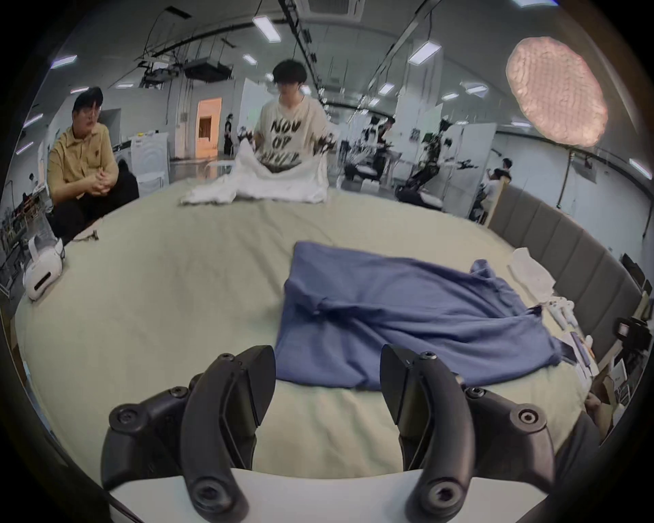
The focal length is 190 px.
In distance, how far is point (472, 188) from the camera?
221.6 cm

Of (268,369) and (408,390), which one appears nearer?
(408,390)

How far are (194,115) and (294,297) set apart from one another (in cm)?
798.9

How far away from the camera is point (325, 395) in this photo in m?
0.17

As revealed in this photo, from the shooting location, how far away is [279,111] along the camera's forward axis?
3.281 ft

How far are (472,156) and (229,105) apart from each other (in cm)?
687.7

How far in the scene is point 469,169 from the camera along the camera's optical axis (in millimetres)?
2260

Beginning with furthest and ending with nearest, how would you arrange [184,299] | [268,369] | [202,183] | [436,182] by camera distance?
[436,182]
[202,183]
[184,299]
[268,369]

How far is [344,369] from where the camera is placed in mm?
193

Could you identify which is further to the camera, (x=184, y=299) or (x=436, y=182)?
(x=436, y=182)

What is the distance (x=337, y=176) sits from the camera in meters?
4.10

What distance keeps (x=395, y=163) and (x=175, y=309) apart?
4.44 metres

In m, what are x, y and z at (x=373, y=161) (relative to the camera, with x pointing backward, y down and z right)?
(-3.736, -2.176, 0.992)

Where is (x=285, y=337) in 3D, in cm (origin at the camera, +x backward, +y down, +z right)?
(-21.9, 9.2, -5.0)

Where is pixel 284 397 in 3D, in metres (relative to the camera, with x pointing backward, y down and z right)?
(-0.161, 0.136, -0.043)

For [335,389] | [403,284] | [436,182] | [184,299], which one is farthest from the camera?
[436,182]

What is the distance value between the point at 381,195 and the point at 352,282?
10.601ft

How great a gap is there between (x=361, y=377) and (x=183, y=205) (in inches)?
27.26

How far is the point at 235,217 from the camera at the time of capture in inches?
18.92

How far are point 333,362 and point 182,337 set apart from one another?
19.0 cm

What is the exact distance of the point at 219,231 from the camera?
407 mm

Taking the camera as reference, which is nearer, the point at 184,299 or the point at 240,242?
the point at 184,299

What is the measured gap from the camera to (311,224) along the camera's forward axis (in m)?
0.51
